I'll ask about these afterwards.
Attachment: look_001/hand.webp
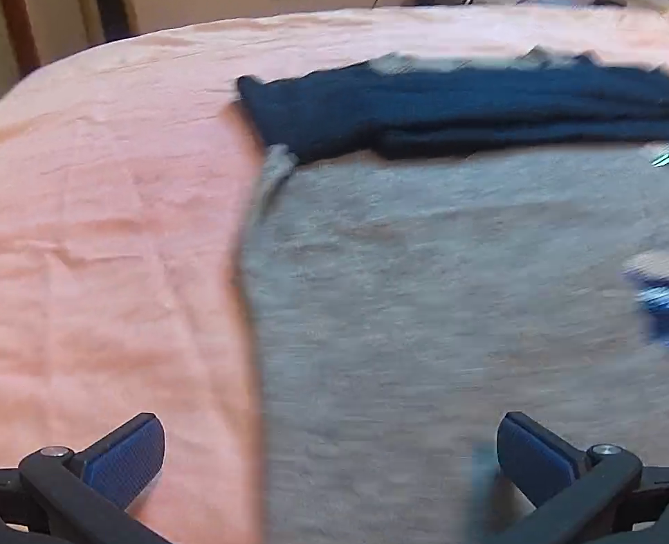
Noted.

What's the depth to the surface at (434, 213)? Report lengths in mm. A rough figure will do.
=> ~255 mm.
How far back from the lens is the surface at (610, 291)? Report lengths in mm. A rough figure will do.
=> ~203 mm.
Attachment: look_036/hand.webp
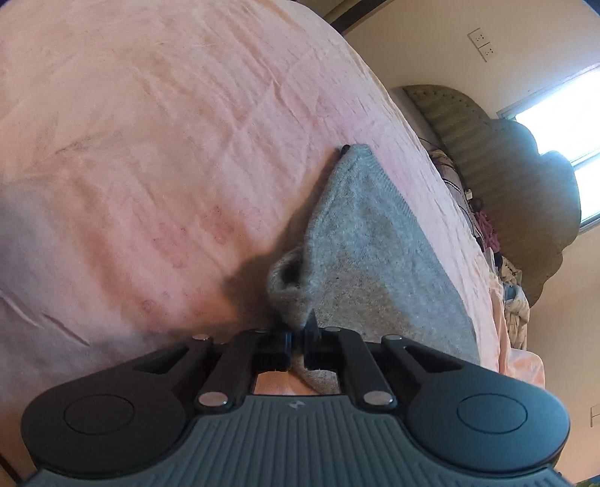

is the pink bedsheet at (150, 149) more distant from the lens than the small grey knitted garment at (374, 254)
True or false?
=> False.
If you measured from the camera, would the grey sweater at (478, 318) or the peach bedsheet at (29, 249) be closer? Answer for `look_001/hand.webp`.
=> The grey sweater.
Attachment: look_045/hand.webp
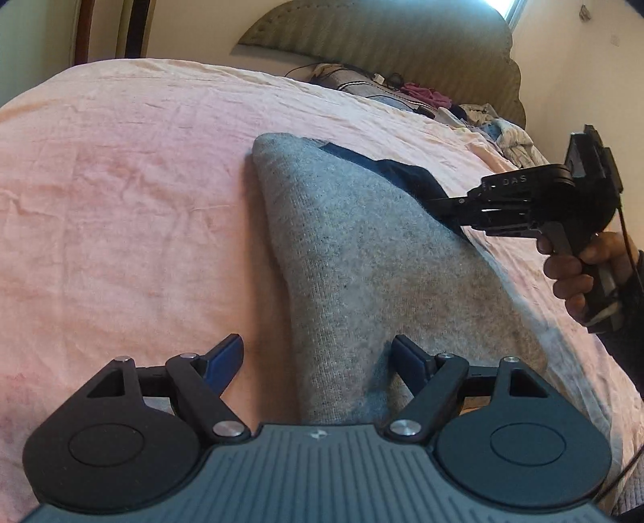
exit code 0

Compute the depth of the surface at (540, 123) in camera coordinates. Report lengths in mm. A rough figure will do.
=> ~1776 mm.
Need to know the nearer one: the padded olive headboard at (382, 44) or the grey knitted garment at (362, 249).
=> The grey knitted garment.
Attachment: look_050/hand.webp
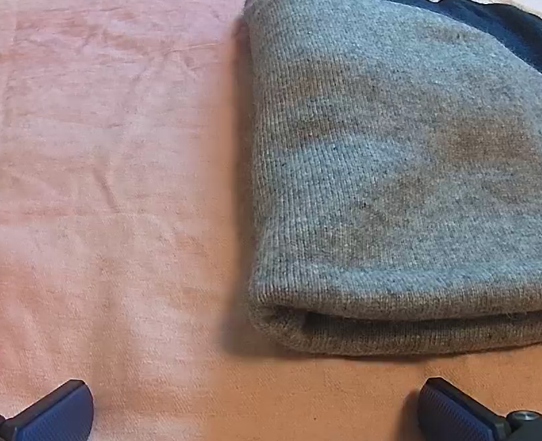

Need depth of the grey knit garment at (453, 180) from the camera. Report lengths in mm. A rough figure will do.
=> ~185 mm.
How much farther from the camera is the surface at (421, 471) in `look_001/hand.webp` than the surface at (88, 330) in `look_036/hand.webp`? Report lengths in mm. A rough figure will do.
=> 62 mm.
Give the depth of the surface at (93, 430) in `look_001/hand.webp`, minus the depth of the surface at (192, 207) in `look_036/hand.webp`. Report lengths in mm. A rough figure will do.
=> 28 mm.
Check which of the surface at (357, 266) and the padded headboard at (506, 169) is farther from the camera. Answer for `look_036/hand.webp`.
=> The padded headboard at (506, 169).
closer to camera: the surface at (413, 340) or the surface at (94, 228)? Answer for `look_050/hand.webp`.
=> The surface at (413, 340).
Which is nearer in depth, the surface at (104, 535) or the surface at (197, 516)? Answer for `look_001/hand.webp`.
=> The surface at (104, 535).
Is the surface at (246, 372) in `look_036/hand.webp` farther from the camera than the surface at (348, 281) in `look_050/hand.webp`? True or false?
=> False.
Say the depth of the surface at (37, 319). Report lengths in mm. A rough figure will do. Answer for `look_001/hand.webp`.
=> ~217 mm.
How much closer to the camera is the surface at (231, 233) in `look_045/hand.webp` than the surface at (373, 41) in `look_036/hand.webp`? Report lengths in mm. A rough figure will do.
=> 855 mm.
